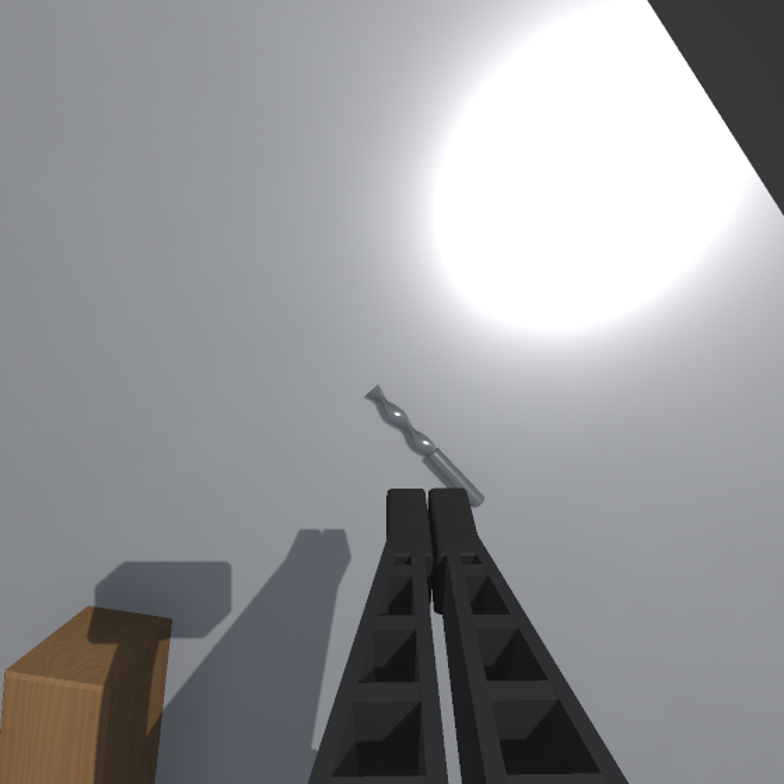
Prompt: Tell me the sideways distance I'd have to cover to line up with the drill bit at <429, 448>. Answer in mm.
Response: 10 mm to the right

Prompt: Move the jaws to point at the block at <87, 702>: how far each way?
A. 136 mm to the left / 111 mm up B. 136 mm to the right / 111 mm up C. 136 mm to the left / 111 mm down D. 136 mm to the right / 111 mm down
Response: C.

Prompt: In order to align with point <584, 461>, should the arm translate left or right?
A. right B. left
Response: A.

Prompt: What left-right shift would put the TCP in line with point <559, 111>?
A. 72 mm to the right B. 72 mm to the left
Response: A.

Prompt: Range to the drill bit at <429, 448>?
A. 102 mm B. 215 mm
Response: B.

